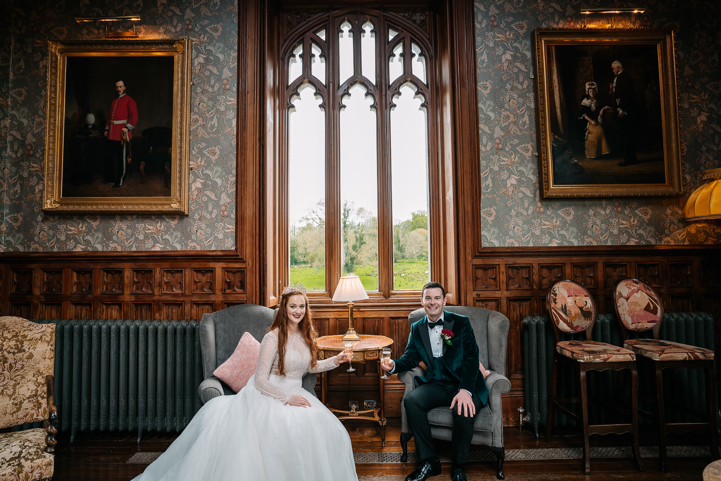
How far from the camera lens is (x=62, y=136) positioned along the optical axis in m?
3.78

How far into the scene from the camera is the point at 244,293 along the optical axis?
372 centimetres

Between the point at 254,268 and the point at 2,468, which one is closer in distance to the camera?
the point at 2,468

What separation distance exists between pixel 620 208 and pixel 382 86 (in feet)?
9.10

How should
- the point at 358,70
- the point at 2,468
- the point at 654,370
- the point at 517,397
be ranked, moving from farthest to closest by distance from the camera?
the point at 358,70 > the point at 517,397 > the point at 654,370 > the point at 2,468

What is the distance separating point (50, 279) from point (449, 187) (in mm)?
4064

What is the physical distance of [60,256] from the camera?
371 cm

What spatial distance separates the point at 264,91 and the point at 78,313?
2861 millimetres

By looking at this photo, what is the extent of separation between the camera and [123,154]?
378 centimetres

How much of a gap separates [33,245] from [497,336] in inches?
174

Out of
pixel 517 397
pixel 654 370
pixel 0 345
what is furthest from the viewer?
pixel 517 397

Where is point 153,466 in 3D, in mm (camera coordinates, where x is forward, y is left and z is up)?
(2410, 1301, -1416)

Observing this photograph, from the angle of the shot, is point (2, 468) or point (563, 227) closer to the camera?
point (2, 468)

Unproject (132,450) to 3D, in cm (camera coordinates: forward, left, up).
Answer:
(318, 189, -174)

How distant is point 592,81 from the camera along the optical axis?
3.83 m

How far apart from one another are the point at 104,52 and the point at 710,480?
5444 mm

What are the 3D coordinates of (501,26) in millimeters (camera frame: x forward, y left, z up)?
(3889, -1431, 2168)

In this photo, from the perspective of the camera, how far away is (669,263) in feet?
12.4

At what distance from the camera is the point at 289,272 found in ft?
14.2

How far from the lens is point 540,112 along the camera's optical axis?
3.80 metres

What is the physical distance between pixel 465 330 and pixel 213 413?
186cm

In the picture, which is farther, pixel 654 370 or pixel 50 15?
pixel 50 15

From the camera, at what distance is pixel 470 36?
3.87 m
